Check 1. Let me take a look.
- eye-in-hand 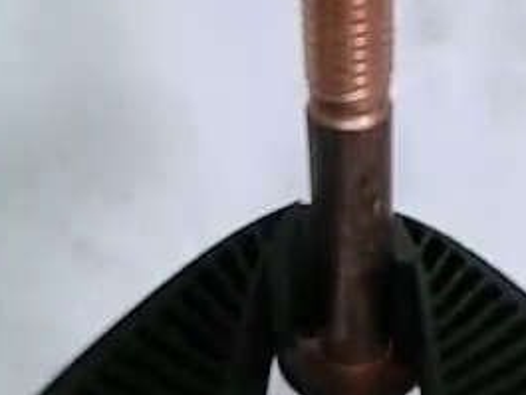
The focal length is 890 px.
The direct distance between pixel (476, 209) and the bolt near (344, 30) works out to 10.6 centimeters.
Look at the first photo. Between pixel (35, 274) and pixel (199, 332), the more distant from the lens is pixel (35, 274).
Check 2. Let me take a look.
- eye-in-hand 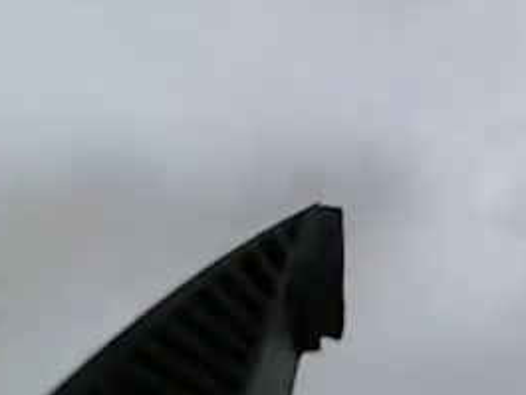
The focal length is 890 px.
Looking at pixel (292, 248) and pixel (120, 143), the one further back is pixel (120, 143).
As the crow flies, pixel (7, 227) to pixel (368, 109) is 7.1 centimeters.
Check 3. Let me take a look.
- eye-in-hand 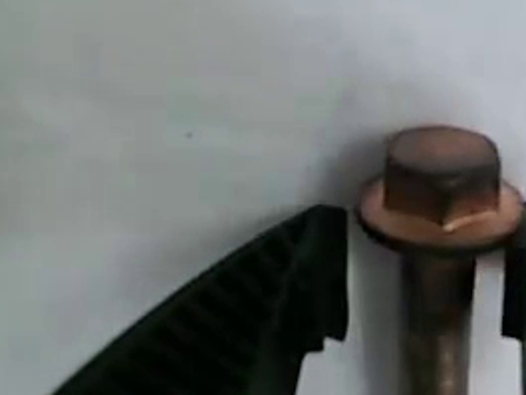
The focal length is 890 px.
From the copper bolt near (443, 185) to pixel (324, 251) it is 2.0 centimeters.
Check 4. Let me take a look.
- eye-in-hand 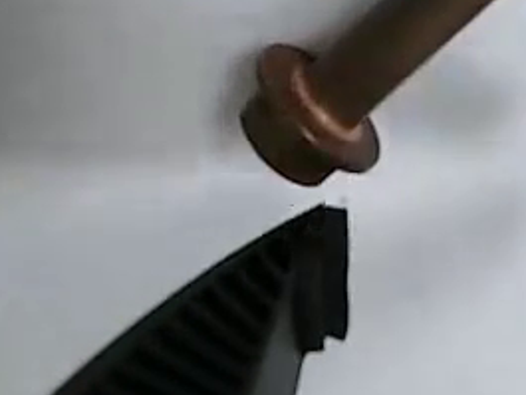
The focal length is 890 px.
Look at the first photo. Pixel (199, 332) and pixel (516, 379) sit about 3.7 centimeters from each other.
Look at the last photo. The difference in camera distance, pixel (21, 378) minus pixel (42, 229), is 2.8 centimeters.
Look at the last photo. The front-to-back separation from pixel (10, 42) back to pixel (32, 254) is 2.9 centimeters.
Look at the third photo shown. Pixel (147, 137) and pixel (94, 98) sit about 0.9 centimeters from each other.
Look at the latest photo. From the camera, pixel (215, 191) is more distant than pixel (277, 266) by 2.3 centimeters.
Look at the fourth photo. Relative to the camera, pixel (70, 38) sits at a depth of 12.3 centimeters.
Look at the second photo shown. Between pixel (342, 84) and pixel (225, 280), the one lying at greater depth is pixel (342, 84).
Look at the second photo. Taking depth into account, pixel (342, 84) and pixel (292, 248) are 4.7 centimeters apart.
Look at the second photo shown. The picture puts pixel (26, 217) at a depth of 17.6 centimeters.
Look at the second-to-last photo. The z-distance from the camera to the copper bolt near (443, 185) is 10.7 centimeters.
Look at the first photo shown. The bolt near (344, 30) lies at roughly 10.0 centimeters from the camera.
